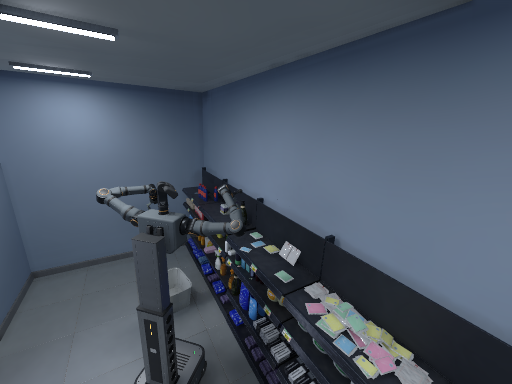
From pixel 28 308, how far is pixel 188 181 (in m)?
2.449

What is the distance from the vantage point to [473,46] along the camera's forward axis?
0.845m

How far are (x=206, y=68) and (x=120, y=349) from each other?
2775 mm

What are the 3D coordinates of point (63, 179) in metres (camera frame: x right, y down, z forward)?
(-2.541, -0.165, 2.948)

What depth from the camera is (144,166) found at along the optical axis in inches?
133.73

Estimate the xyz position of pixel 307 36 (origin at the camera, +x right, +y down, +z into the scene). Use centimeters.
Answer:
(28.2, -85.0, 122.1)

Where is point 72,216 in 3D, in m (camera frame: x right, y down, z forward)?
(-2.550, 0.340, 3.104)

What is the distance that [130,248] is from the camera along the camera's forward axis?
11.835ft

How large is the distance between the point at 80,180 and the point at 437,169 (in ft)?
12.460

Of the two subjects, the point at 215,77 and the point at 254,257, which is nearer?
the point at 254,257

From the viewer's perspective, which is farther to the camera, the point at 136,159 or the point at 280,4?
the point at 136,159

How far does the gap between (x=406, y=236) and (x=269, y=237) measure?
46.39 inches

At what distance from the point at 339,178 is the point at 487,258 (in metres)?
0.759

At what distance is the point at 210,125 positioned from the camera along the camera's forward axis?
3.374m

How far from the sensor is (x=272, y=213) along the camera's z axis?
6.596 ft

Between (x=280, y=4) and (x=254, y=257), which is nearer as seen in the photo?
(x=280, y=4)

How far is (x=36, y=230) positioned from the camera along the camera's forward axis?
294.5cm

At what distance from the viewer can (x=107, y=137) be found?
307.0cm

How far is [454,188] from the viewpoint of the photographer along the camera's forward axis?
940mm

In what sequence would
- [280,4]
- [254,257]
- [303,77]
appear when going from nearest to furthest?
[280,4]
[303,77]
[254,257]

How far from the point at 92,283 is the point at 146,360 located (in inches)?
79.49

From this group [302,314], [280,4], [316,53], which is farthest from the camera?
[316,53]

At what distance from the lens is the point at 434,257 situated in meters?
1.031
